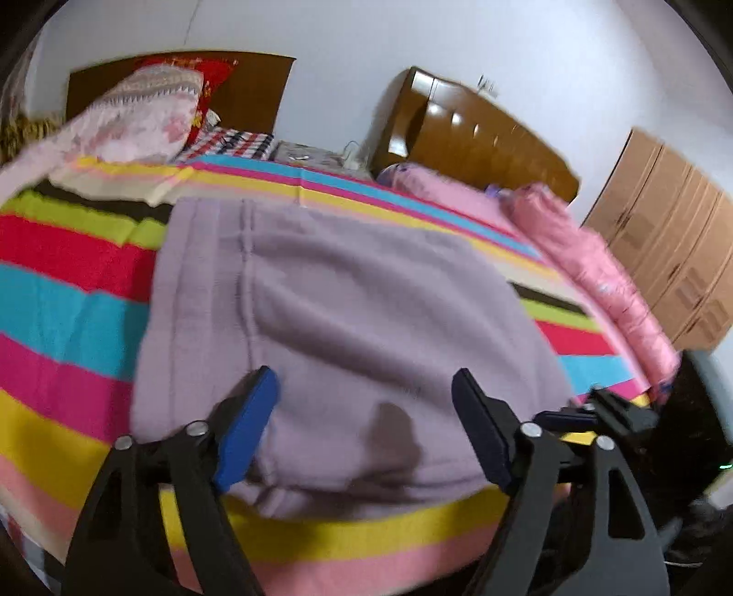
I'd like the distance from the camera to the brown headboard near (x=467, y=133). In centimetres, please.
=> 135 centimetres
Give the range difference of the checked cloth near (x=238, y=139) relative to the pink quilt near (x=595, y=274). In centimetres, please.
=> 21 centimetres
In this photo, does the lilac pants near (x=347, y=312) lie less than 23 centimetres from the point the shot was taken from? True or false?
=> True
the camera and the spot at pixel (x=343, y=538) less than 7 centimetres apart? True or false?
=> False
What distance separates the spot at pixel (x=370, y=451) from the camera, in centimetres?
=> 11 centimetres
